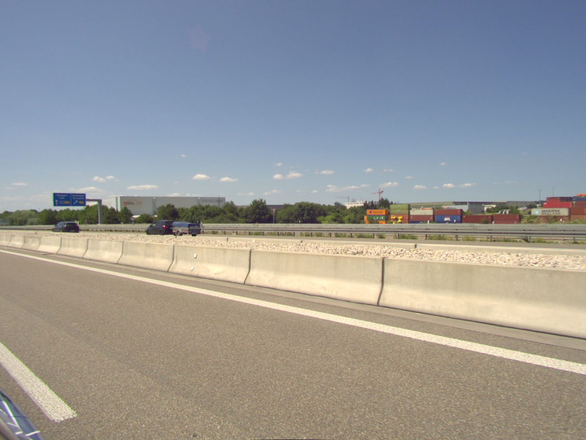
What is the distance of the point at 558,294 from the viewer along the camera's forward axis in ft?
15.5

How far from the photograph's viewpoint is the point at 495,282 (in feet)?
17.1

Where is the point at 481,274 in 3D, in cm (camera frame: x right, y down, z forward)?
(276, 77, 537)

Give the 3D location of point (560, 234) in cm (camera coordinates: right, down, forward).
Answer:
(1435, 76, 1961)

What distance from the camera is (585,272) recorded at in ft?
15.0

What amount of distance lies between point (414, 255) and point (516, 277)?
83.6 inches

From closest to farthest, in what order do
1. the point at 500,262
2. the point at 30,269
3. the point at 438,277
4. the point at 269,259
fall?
the point at 500,262
the point at 438,277
the point at 269,259
the point at 30,269

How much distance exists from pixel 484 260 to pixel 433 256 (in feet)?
3.09

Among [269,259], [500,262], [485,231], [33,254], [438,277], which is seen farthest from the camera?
[485,231]

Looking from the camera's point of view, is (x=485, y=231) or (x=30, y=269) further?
(x=485, y=231)

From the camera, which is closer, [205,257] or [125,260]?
[205,257]

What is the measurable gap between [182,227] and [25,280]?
24198 millimetres

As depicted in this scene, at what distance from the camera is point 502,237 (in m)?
22.8

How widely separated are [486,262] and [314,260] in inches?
124

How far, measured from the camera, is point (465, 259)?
5.67 m

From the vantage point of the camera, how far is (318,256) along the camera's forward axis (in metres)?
7.34

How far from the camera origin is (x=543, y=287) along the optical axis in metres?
4.86

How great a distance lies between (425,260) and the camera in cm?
590

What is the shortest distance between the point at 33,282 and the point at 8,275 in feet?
6.36

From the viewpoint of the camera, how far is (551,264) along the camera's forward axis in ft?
16.0

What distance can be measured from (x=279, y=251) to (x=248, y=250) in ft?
3.39

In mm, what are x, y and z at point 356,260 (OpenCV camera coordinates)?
(1175, 722, 6731)

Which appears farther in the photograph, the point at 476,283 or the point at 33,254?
the point at 33,254
